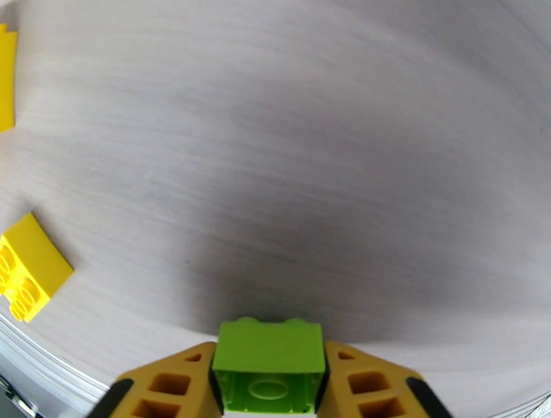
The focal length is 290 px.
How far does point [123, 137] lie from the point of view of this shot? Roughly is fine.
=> Approximately 0.07 m.
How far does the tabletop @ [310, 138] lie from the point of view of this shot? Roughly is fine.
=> Approximately 0.07 m.
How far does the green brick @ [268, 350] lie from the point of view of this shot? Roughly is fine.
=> Approximately 0.07 m.
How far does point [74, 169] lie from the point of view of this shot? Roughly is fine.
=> Approximately 0.07 m.
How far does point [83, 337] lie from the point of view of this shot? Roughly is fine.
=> Approximately 0.12 m.
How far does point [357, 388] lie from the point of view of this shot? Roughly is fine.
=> Approximately 0.07 m.
